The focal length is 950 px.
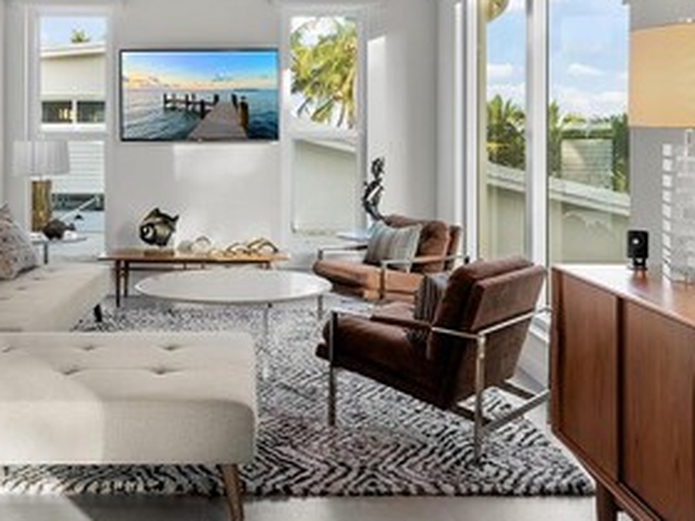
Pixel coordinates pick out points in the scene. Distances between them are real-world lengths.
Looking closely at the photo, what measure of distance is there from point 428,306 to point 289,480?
87cm

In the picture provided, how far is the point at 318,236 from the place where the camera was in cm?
766

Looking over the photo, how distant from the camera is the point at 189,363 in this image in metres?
3.53

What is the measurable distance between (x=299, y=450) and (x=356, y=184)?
13.6ft

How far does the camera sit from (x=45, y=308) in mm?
4701

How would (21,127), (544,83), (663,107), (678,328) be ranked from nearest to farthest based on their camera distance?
(678,328) < (663,107) < (544,83) < (21,127)

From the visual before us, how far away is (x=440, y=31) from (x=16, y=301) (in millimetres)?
4058

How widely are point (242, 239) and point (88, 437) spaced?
4.50 metres

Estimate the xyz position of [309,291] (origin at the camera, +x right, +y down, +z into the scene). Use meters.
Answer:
(-0.19, 0.14, 4.53)

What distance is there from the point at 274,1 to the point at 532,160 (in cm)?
295

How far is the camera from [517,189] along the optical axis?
577cm

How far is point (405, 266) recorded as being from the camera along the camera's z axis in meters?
6.23

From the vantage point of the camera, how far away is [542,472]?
3.66 meters

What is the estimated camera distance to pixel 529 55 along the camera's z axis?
5054mm

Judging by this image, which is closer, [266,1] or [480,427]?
[480,427]

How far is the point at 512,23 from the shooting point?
5851mm

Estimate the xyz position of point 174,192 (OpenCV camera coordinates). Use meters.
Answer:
(-1.36, -0.54, 7.37)

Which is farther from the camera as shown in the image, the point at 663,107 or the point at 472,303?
the point at 472,303

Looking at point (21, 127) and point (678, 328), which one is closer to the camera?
point (678, 328)

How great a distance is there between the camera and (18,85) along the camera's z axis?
7096mm

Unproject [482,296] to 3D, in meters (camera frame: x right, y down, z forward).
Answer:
(0.48, 0.12, 3.54)

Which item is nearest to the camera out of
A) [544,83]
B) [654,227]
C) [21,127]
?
[654,227]

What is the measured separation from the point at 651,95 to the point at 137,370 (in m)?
1.93
